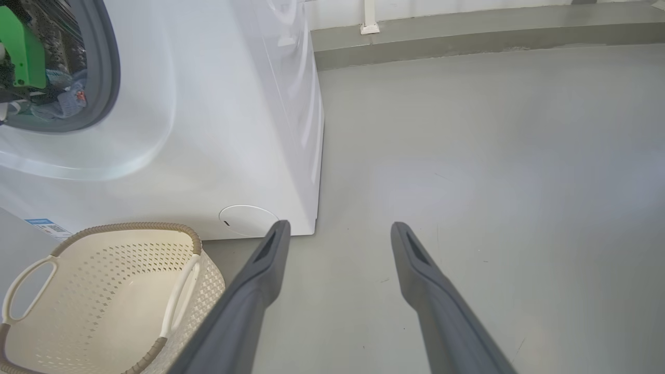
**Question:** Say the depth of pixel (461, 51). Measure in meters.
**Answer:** 0.951 meters

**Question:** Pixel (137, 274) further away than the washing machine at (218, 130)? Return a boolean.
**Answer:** True

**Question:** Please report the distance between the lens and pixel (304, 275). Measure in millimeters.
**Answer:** 452 millimeters

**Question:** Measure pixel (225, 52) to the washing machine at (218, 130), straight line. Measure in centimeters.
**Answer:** 9.7 centimeters

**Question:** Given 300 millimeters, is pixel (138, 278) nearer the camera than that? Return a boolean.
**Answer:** False

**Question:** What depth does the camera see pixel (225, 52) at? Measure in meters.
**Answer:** 0.235 meters

